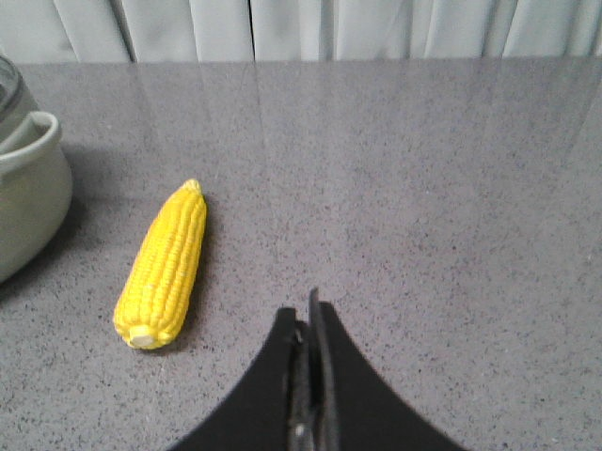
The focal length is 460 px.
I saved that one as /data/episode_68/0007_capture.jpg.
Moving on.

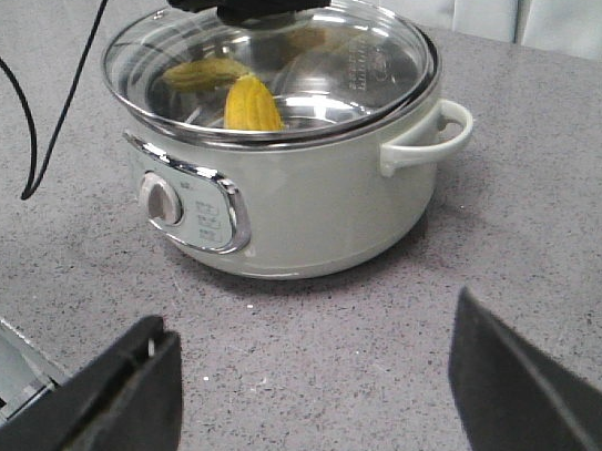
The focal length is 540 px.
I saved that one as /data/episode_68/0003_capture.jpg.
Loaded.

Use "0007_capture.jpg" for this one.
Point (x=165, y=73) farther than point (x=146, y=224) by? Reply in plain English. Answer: That's about 0.251 m.
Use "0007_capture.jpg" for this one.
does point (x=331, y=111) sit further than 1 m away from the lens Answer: No
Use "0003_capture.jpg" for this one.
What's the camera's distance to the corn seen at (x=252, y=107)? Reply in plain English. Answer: The depth is 0.443 m.
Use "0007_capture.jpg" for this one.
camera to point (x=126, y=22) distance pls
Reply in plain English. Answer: Close to 0.708 m.
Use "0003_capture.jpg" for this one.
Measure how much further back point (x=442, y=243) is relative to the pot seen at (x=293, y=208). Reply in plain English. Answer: Depth difference is 0.093 m.
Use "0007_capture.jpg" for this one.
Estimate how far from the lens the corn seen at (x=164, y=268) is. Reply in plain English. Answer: Estimated at 0.353 m.
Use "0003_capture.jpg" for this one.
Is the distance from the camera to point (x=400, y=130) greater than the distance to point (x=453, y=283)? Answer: No
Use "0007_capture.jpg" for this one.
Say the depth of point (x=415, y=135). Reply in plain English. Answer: The depth is 0.563 m.
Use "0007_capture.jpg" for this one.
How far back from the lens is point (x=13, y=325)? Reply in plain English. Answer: Depth: 0.373 m.
